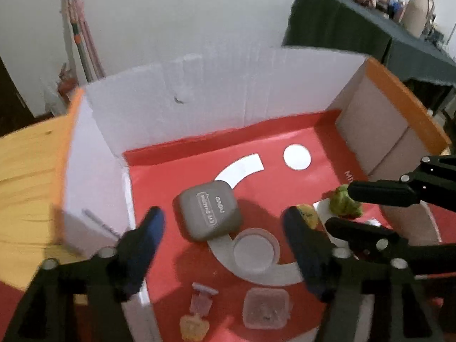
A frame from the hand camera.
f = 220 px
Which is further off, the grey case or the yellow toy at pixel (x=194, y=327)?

grey case

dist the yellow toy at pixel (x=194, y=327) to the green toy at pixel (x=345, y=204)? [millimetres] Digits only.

167

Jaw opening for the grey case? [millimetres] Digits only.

49

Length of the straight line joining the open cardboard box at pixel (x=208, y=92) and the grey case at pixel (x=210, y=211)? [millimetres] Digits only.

100

